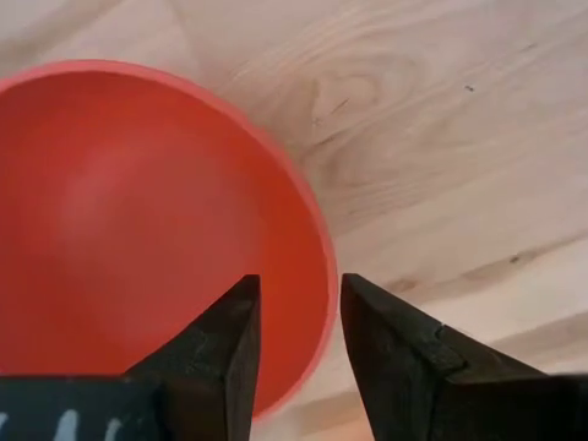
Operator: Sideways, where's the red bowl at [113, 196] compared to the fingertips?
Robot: Best guess: 8.2 centimetres to the left.
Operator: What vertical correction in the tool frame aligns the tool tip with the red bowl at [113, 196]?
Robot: Shift 0.4 centimetres up to line up.
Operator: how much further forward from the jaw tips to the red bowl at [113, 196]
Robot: About 8.3 centimetres.
